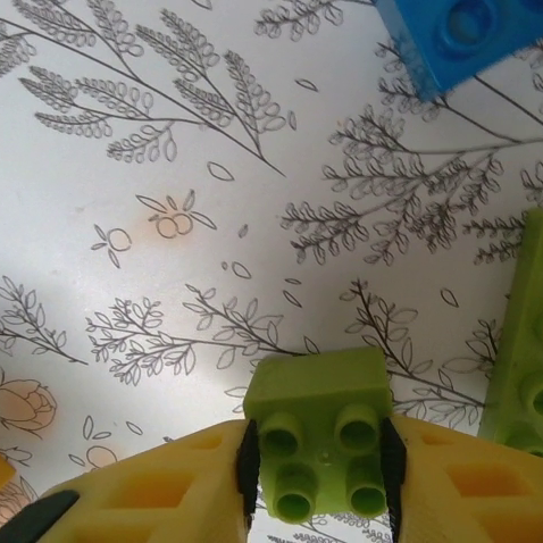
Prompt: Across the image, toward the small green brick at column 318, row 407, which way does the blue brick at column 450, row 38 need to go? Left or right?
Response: Left

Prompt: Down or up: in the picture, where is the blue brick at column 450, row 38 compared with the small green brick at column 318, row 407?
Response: Up

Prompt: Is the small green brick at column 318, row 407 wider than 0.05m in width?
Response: No

